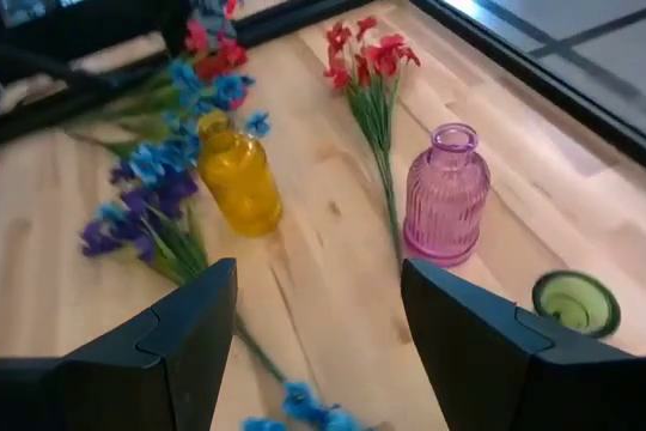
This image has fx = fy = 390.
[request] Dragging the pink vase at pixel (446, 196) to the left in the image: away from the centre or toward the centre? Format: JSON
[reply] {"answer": "toward the centre"}
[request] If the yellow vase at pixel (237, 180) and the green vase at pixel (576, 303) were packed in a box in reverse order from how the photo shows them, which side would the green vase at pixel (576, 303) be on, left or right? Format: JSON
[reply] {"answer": "left"}
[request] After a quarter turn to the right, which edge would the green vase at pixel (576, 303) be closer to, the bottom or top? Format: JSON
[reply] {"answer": "bottom"}
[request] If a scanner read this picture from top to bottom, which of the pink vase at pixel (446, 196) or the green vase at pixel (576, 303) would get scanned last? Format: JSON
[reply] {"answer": "the green vase"}
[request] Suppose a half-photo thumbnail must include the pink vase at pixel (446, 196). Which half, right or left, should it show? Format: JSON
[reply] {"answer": "right"}
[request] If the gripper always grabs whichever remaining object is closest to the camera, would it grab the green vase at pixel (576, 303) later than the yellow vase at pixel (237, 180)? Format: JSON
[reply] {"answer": "no"}
